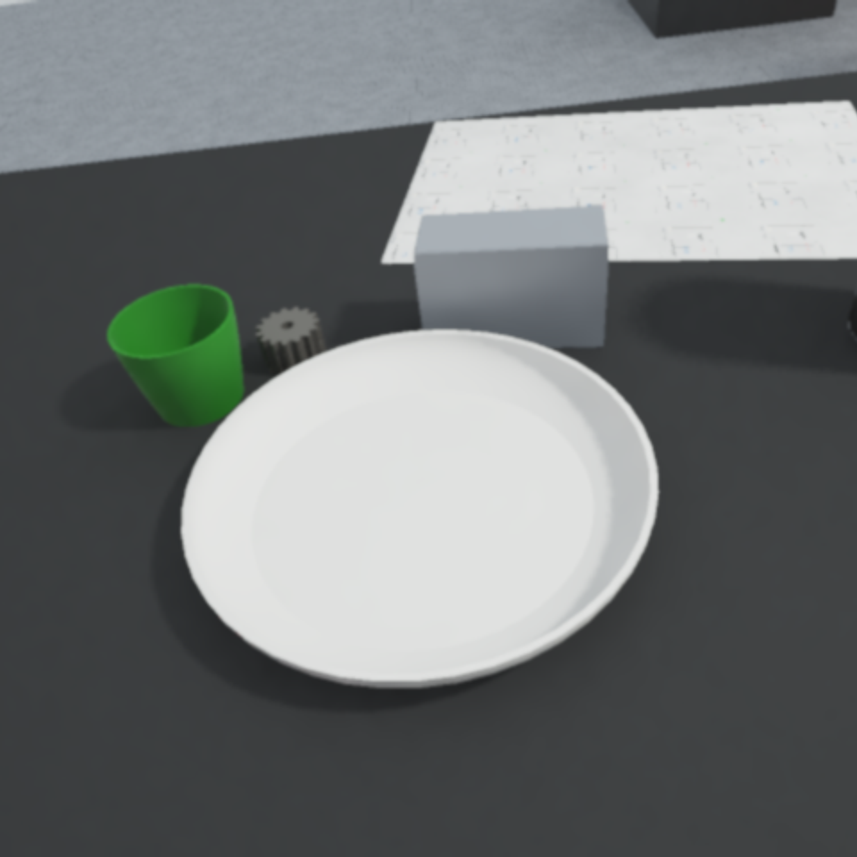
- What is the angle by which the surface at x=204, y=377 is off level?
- About 81 deg.
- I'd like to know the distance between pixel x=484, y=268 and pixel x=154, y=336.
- About 164 millimeters.
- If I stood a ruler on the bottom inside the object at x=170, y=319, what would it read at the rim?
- About 41 millimeters.
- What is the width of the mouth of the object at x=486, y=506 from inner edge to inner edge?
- About 177 millimeters.
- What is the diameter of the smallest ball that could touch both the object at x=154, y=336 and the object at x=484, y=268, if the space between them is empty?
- About 86 millimeters.
